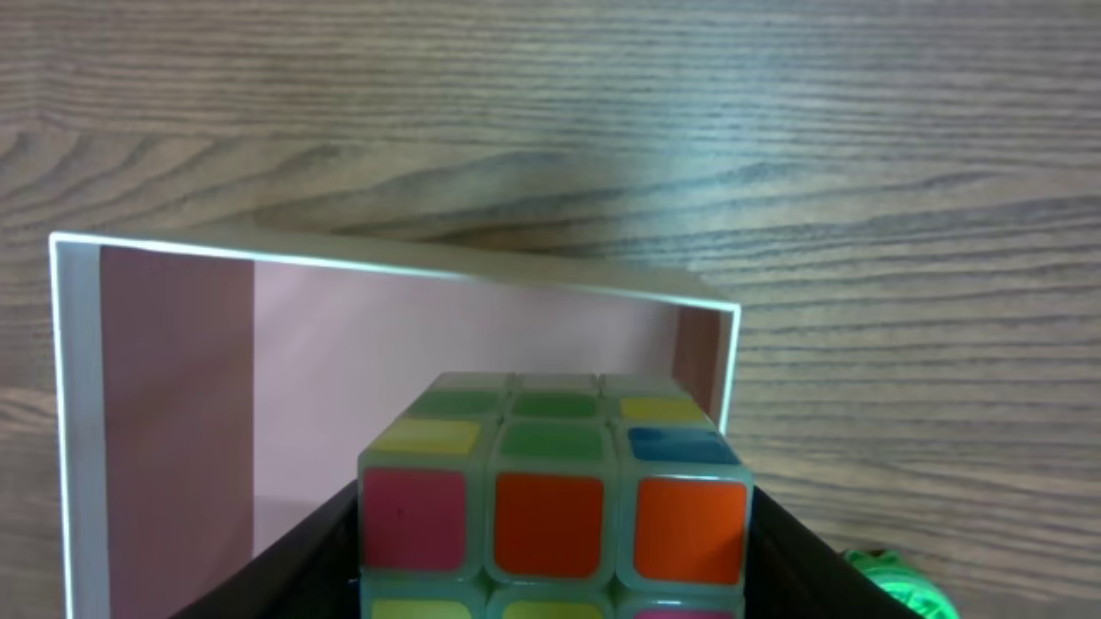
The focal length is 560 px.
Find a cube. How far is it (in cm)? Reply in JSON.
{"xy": [553, 461], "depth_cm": 7.9}
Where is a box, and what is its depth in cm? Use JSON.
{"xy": [253, 343], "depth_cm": 24.9}
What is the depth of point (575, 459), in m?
0.080
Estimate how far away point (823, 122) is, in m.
0.214
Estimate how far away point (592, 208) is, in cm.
22.8
